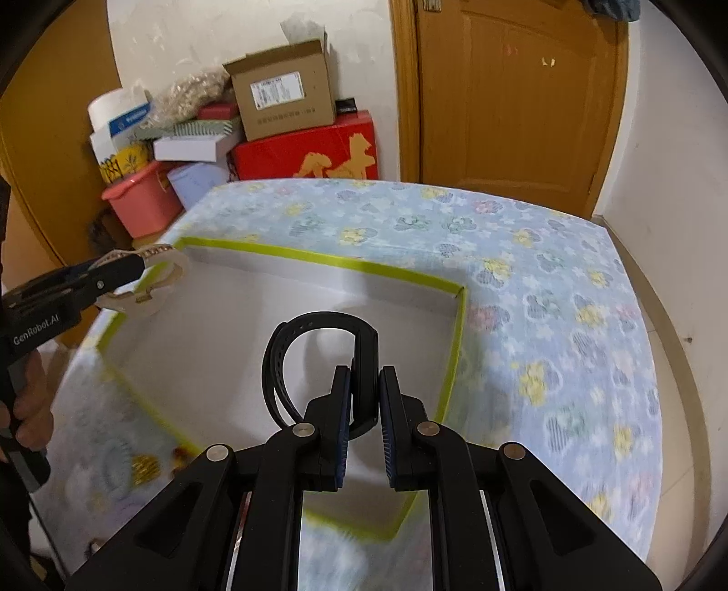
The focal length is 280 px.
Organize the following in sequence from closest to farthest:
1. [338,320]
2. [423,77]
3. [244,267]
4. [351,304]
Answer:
[338,320] < [351,304] < [244,267] < [423,77]

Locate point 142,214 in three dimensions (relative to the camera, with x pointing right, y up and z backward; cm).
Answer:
(-66.3, 27.4, -62.0)

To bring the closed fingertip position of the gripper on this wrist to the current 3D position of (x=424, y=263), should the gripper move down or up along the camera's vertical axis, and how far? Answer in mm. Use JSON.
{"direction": "up", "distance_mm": 72}

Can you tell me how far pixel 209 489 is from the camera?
49mm

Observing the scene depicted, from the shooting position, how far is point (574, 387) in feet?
0.48

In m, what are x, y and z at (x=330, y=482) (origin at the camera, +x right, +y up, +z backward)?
(-0.008, -0.046, -0.062)

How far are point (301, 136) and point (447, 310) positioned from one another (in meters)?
0.67

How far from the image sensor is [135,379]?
0.597 feet

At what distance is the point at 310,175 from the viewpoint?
0.73 m

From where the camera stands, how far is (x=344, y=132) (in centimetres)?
63.5

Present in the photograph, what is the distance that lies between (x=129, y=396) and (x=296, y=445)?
0.22m

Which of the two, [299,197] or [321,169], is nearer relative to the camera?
[299,197]

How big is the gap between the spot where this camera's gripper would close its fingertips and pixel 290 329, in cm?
4.3

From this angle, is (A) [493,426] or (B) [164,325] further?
(B) [164,325]

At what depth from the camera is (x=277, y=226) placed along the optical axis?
0.954ft

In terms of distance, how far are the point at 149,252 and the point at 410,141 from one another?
85.5 centimetres

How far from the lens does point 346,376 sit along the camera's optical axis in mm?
107

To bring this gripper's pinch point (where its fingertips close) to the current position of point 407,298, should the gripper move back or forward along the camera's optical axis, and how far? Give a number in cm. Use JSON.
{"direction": "forward", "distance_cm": 6.8}

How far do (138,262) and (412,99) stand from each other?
848 mm

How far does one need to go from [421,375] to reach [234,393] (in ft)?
0.41

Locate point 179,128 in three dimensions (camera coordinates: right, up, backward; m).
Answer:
(-0.480, 0.465, -0.506)

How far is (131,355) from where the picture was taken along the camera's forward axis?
197mm

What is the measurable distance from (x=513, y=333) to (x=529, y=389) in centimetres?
4.5

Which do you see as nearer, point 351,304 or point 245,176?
point 351,304

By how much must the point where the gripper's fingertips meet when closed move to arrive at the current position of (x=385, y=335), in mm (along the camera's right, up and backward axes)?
(15, 16, -61)

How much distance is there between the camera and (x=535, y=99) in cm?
59.3

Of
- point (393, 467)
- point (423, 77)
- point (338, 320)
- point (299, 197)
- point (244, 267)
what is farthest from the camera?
point (423, 77)
